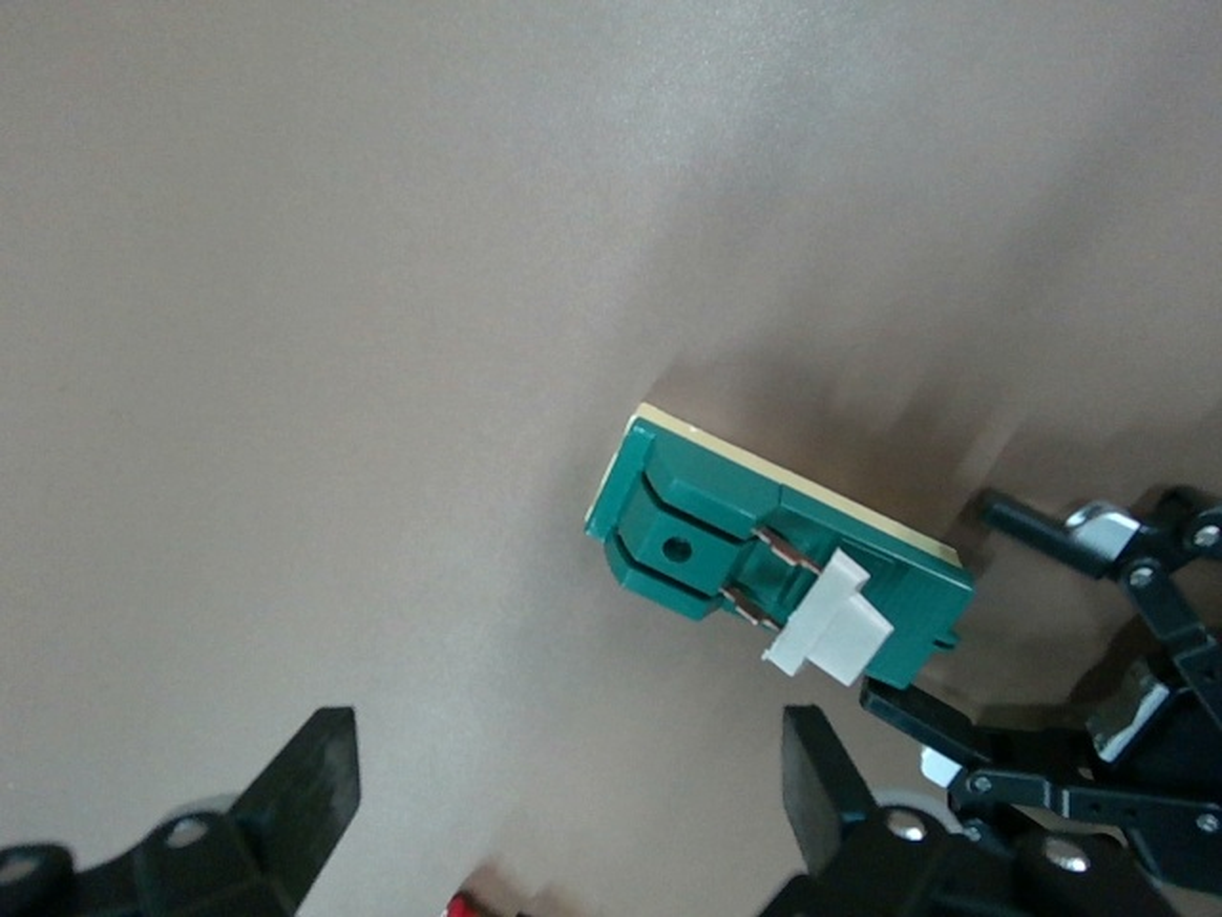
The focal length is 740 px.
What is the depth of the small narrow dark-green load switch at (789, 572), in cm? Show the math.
Actual size ≈ 12.0 cm
Edge pixels: (603, 482), (947, 648)
Size in the image = √((947 − 603)² + (648 − 482)²) = 382 px
Depth = focal length × actual size / size in the image = 740 × 12.0 / 382 = 23.2 cm
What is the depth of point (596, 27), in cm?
21.8
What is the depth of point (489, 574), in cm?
28.5
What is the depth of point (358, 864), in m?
0.355
